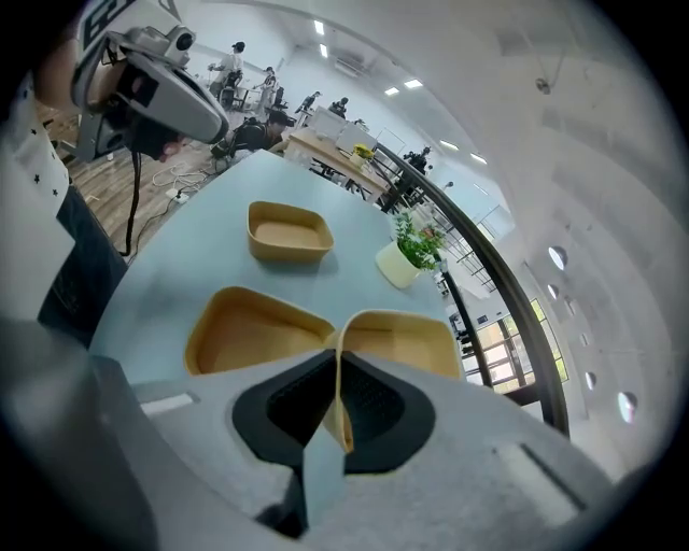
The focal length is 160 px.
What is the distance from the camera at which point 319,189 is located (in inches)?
22.04

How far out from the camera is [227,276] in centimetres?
22.8

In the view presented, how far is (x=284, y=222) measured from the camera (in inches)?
13.56

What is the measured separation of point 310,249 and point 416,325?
0.215 m

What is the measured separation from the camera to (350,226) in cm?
51.6

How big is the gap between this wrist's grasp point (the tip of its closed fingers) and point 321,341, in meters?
0.134

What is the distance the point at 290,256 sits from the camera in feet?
0.957

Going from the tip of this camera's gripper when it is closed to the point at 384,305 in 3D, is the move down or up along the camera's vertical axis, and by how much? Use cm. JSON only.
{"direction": "down", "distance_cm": 3.6}

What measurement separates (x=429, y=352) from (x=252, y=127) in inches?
79.25

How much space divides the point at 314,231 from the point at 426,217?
1.350 feet

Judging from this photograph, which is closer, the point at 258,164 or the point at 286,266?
the point at 286,266

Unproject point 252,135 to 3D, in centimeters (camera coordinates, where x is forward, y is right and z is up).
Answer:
(120.5, -86.8, 130.9)

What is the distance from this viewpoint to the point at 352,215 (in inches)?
22.49

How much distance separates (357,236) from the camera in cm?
50.3

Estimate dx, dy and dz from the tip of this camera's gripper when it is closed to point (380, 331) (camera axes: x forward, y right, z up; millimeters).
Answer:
(45, 46, -10)

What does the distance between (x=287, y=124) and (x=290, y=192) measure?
1.411m

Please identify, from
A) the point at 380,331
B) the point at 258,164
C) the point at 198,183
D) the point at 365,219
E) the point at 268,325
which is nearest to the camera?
the point at 380,331

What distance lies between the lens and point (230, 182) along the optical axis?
0.347m

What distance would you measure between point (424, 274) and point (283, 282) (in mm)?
550

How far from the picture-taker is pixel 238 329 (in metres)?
0.182

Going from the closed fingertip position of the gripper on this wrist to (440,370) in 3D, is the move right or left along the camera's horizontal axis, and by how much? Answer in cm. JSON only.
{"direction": "right", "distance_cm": 11.9}

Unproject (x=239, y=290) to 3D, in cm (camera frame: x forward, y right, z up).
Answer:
(17.9, -12.4, -2.6)

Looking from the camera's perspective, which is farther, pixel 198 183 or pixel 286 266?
pixel 198 183

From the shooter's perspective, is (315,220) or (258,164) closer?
(315,220)

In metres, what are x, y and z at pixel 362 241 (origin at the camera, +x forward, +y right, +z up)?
(0.499, 0.066, 0.084)

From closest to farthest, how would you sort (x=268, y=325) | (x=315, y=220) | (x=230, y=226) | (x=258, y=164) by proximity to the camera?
1. (x=268, y=325)
2. (x=230, y=226)
3. (x=315, y=220)
4. (x=258, y=164)

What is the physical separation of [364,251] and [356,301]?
0.602 ft
